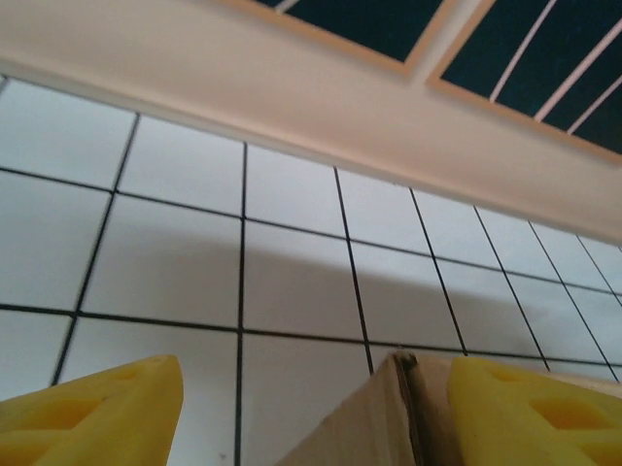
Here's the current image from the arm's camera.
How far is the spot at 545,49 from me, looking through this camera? 0.375 metres
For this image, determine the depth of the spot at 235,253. 0.298 metres
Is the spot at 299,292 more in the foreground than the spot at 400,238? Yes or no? yes
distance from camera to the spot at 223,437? 0.218 metres
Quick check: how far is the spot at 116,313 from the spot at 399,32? 0.331 metres
